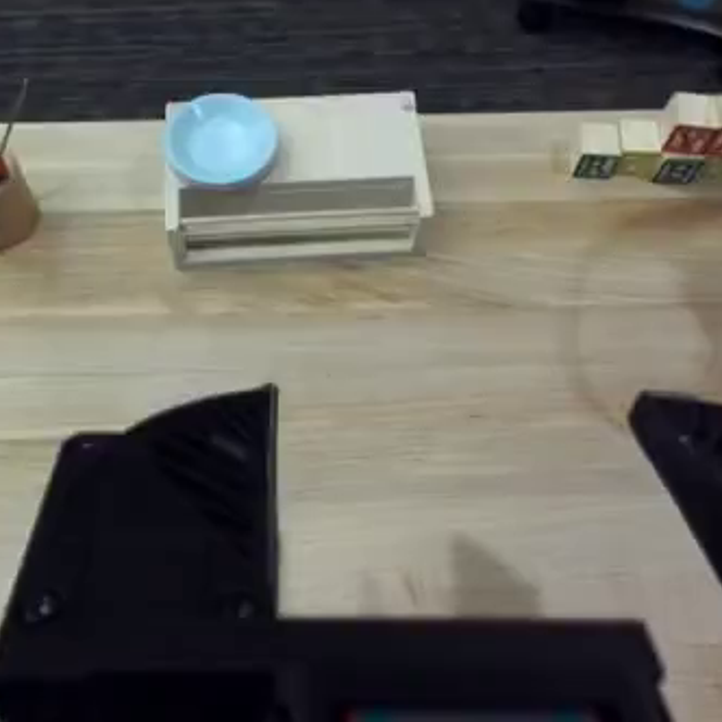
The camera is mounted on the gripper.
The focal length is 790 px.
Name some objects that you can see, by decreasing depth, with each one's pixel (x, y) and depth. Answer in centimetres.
wooden alphabet block: [675, 168], 60.7 cm
wooden alphabet block: [596, 155], 59.9 cm
wooden alphabet block: [642, 151], 59.6 cm
wooden alphabet block: [690, 125], 56.9 cm
white box: [349, 177], 56.1 cm
light blue bowl: [212, 140], 55.9 cm

